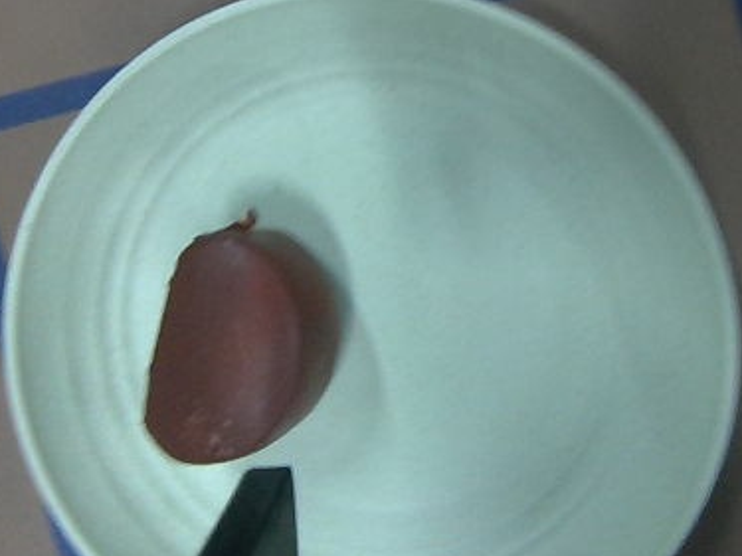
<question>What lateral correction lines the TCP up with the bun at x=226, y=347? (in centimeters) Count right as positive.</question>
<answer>-8.1</answer>
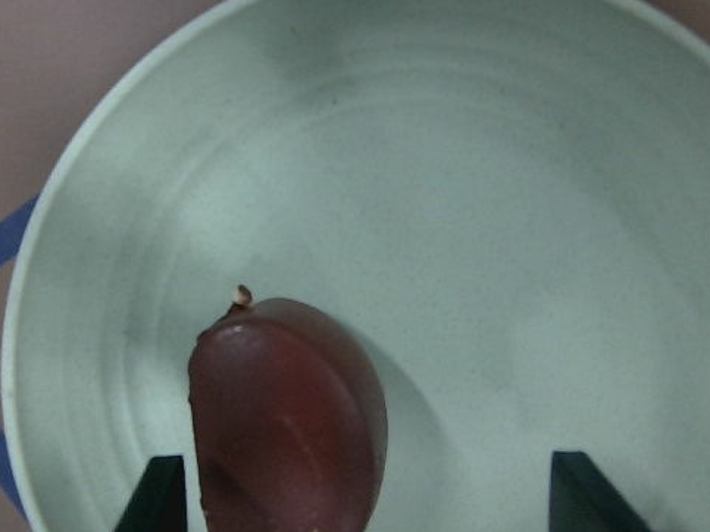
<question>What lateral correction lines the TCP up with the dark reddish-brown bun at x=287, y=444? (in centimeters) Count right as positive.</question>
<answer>-1.7</answer>
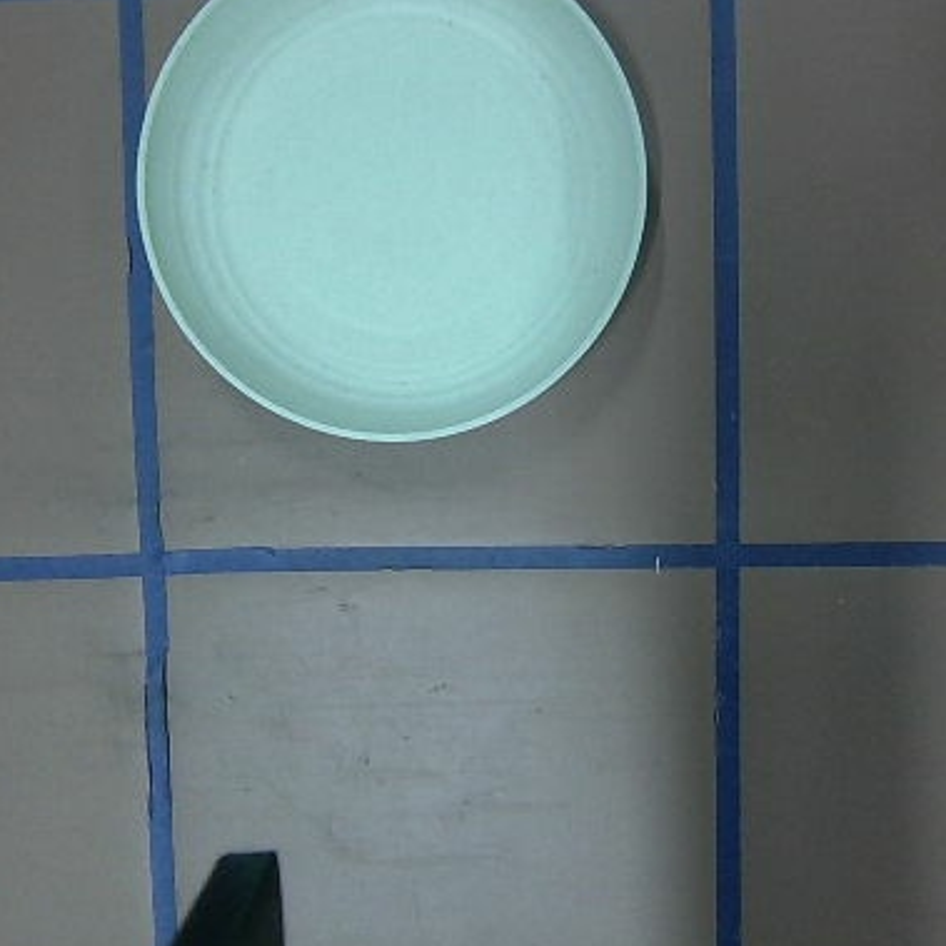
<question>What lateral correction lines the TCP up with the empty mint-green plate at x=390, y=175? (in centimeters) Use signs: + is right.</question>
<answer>-7.3</answer>
